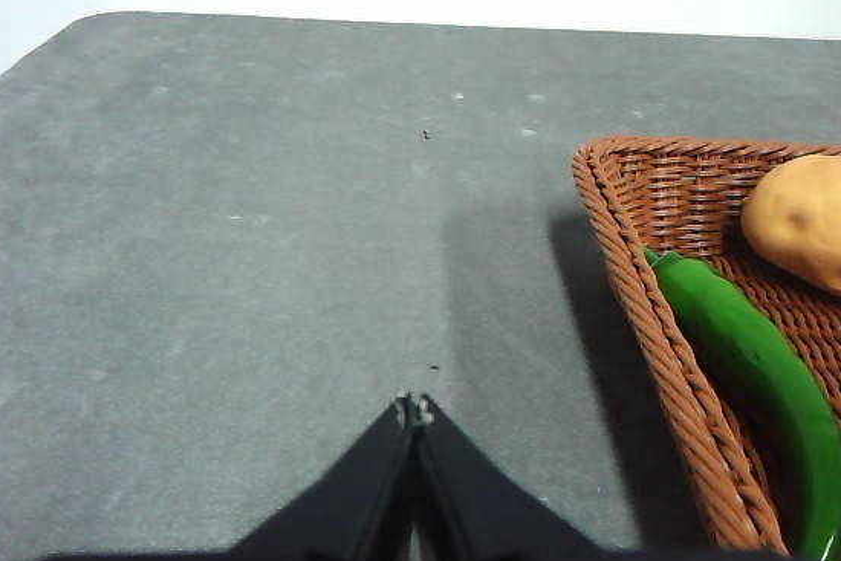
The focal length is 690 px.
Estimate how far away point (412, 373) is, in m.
0.303
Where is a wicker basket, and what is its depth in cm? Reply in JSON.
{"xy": [632, 239], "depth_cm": 28.1}
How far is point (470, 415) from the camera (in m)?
0.285
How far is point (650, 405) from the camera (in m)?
0.294
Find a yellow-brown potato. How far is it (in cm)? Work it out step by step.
Position in the image: (824, 220)
Edge pixels: (815, 155), (815, 286)
Span in the image = 286 - 155 = 131 px
Actual span: about 6.2 cm
Distance from the camera = focal length * actual span / span in the image = 690 * 6.2 / 131 = 32.7 cm
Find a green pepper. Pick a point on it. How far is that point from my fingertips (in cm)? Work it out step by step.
Where the fingertips would meet: pixel (413, 417), depth: about 13.3 cm
Green pepper: pixel (769, 384), depth: about 25.3 cm
Ahead = object depth - fingertip depth = 25.3 - 13.3 = 12.0 cm
Right of the fingertips: about 12.9 cm
Down from the fingertips: about 1.2 cm
Distance = sqrt(ahead^2 + right^2 + down^2) = sqrt(12.0^2 + 12.9^2 + 1.2^2) = 17.7 cm
